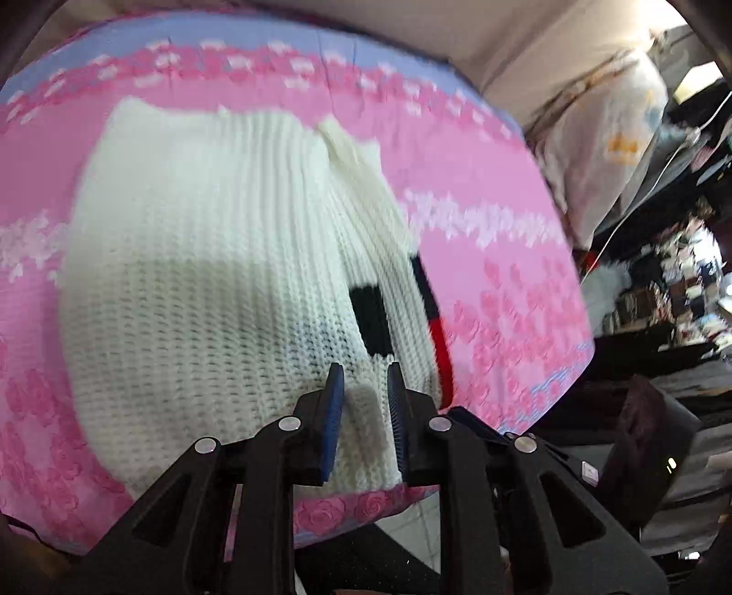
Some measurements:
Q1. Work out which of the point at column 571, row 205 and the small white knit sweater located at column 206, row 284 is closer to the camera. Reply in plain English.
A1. Of the point at column 571, row 205 and the small white knit sweater located at column 206, row 284, the shallower in depth is the small white knit sweater located at column 206, row 284.

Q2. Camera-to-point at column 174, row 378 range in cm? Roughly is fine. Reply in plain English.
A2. Measured from the camera, the point at column 174, row 378 is 11cm away.

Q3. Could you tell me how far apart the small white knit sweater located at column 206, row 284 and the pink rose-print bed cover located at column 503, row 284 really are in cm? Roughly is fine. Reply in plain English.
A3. Taking depth into account, the small white knit sweater located at column 206, row 284 and the pink rose-print bed cover located at column 503, row 284 are 34cm apart.

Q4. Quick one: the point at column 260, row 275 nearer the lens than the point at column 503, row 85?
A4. yes

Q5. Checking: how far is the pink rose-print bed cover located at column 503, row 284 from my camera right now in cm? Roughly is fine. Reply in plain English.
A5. Measured from the camera, the pink rose-print bed cover located at column 503, row 284 is 34cm away.

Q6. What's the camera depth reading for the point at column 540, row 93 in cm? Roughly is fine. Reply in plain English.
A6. The point at column 540, row 93 lies at roughly 48cm from the camera.

